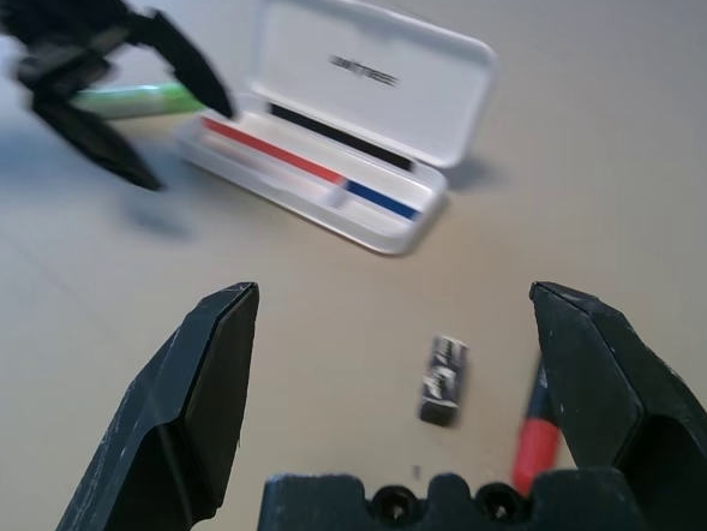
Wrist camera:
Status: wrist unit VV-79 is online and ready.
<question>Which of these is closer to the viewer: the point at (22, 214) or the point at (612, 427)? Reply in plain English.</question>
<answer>Comparing the point at (22, 214) with the point at (612, 427), the nearer to the camera is the point at (612, 427).</answer>
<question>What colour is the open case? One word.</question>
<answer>White</answer>
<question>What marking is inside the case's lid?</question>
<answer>There is a line of dark, blurry lettering inside the lid.</answer>
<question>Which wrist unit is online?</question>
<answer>The wrist unit online is VV-79.</answer>
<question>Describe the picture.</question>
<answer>Dark gripper jaws frame a pale tabletop holding an open white case, a small black-and-white block, a green-and-white cylindrical item and a red-and-dark pen-like object, with another dark gripper at the upper left.</answer>
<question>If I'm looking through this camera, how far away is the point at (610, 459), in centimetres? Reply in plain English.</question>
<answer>The depth of the point at (610, 459) is 8.1 cm.</answer>
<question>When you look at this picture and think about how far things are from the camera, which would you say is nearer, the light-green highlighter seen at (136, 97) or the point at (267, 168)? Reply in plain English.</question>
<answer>Looking at the light-green highlighter seen at (136, 97) and the point at (267, 168), what sits nearer the lens is the point at (267, 168).</answer>
